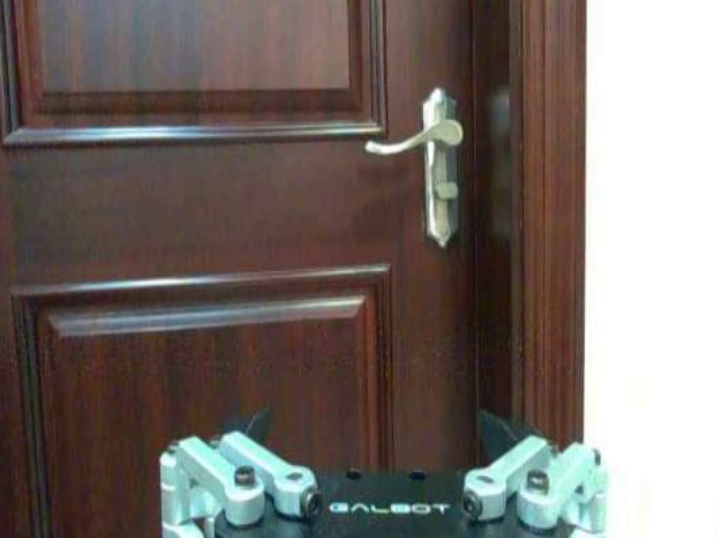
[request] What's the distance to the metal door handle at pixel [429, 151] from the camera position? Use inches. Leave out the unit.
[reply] 20.9
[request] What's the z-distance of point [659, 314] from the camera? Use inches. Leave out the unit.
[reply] 19.4
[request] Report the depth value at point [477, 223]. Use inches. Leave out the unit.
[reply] 21.0
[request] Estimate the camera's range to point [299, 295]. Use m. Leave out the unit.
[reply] 0.530
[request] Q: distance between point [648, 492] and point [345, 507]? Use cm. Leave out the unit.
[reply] 51.8
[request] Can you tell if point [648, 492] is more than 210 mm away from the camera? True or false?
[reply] true
